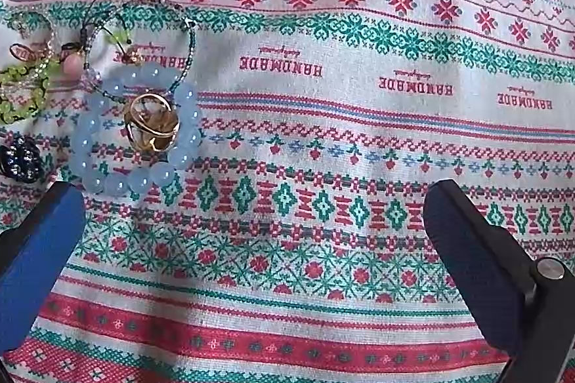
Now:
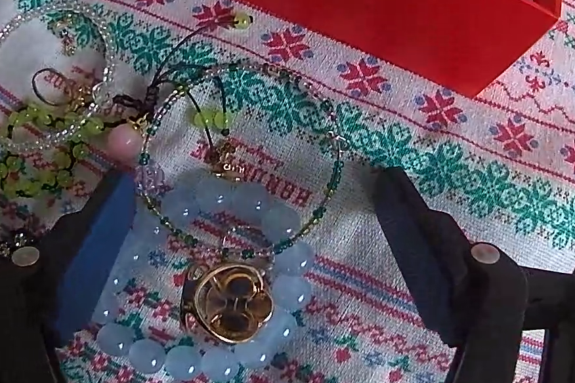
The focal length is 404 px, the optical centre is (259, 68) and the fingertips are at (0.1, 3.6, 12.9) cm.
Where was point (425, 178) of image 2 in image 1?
[247, 26]
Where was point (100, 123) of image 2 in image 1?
[57, 60]
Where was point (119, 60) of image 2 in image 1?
[59, 26]
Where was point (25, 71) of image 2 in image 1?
[0, 53]
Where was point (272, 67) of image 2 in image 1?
[146, 1]
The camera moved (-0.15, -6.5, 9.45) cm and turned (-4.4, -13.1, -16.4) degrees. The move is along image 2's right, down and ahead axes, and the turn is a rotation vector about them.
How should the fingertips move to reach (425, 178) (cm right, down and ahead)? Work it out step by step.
Match in image 1: (247, 26)
Lens distortion: large, but it has little effect on this depth
Corrected for the turn = (247, 26) rotated by (4.4, 13.1, 16.4) degrees = (357, 5)
Shift in y = 5 - 178 = -173 px
Pixels from centre = 5 - 68 = -63 px
Depth = (focal length * move down - pixels from centre * move ahead) / shift = (404 * (-6.5) - (-63) * 9.45) / (-173) = (-2626 - (-595.35)) / (-173) = -2030.65 / (-173) = 11.7 cm
Right of the camera ~ 5.3 cm
Down from the camera ~ 3.5 cm
Offset = (right, down, depth) - fingertips = (5.3, 3.5, 11.7) - (0.1, 3.6, 12.9) = (5.2, -0.1, -1.2) cm
If I closed now, would that point be between the fingertips? no
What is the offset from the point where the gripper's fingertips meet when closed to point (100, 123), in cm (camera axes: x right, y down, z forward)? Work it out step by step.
Match in image 1: (57, 60)
Lens distortion: too large to triangulate
Estimated depth ~ 13.5 cm
Right of the camera ~ -5.6 cm
Down from the camera ~ 1.9 cm
Offset = (right, down, depth) - fingertips = (-5.6, 1.9, 13.5) - (0.1, 3.6, 12.9) = (-5.7, -1.7, 0.6) cm
If I closed now, would that point be between the fingertips? no
